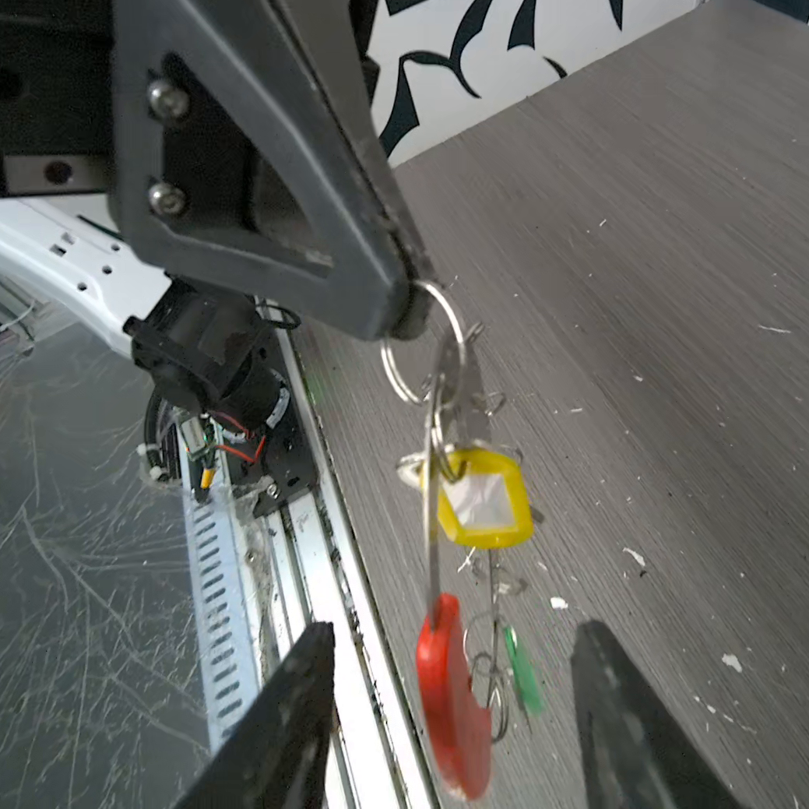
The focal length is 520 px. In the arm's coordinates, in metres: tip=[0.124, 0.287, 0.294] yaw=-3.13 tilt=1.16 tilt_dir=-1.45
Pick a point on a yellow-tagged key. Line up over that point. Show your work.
Yellow-tagged key: at (483, 502)
Spot straight below the gripper: (460, 654)
Offset right in the image ≈ 0.006 m
Offset up in the image ≈ 0.024 m
Image right, in the arm's axes = (cos(yaw), sin(yaw)) = (cos(-3.13), sin(-3.13)) = (-1.000, -0.012)
Image up, in the arm's axes = (-sin(yaw), cos(yaw)) = (0.012, -1.000)
Move = offset right × image right + offset up × image up = 0.006 × (-1.000, -0.012) + 0.024 × (0.012, -1.000) = (-0.006, -0.024) m
New position = tip + move = (0.124, 0.287) + (-0.006, -0.024) = (0.118, 0.263) m
Distance to move = √((-0.006)² + (-0.024)²) = 0.025 m
Lined up already (within 0.02 m)? 0.025 ≥ 0.02, so no
